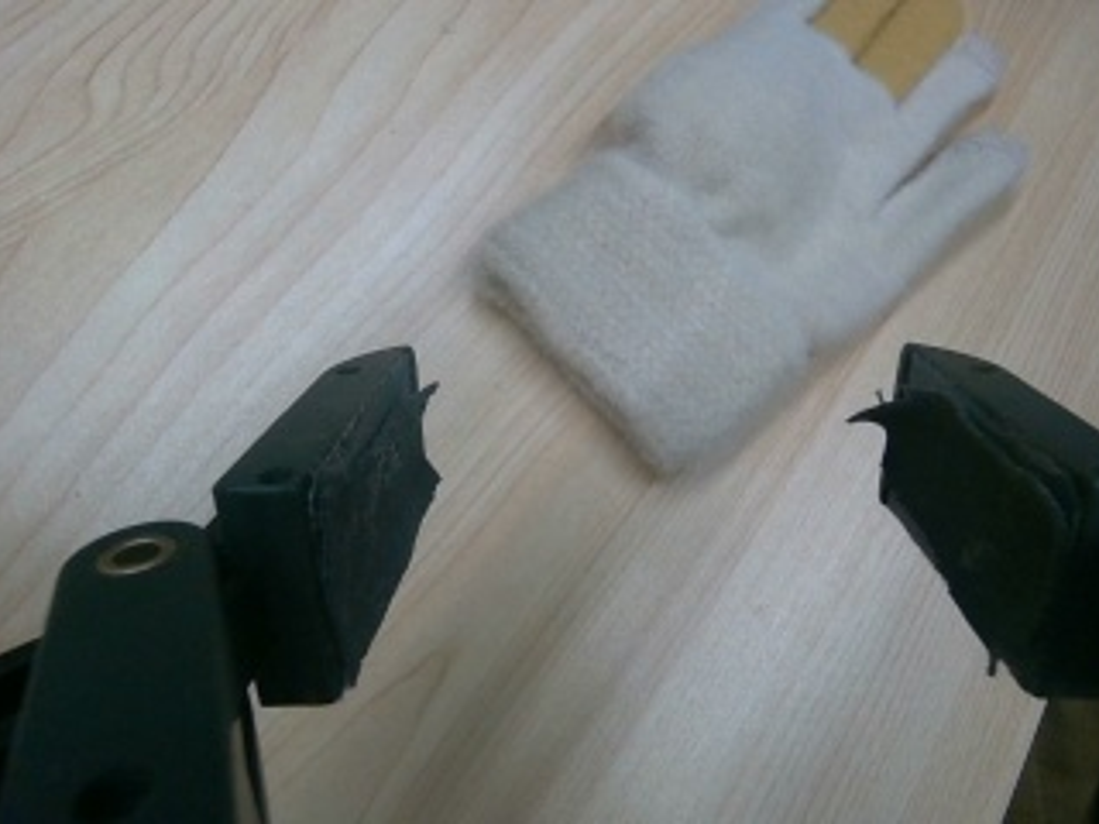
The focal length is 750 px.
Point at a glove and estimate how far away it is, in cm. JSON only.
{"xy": [736, 235], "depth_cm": 18.9}
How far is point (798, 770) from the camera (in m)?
0.165
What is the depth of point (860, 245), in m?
0.208
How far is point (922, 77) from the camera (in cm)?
23.1
